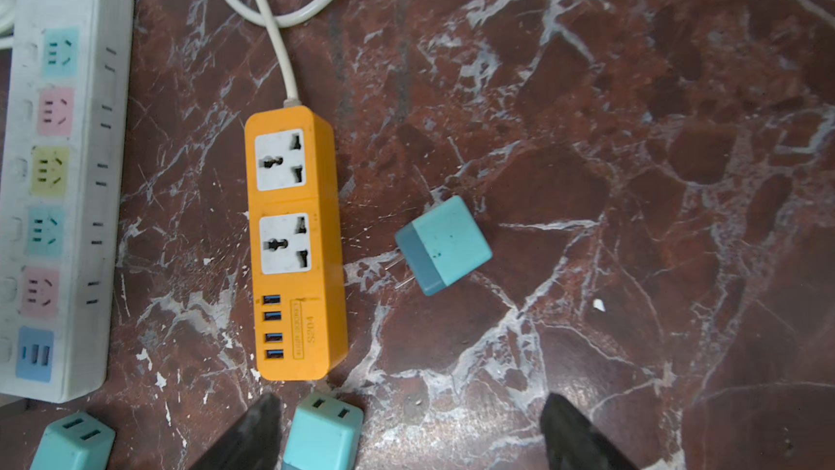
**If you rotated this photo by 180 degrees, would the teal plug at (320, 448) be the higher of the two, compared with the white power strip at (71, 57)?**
Yes

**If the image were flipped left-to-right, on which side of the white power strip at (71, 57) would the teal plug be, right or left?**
Left

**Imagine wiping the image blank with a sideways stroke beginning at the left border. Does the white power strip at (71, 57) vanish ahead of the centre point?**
Yes

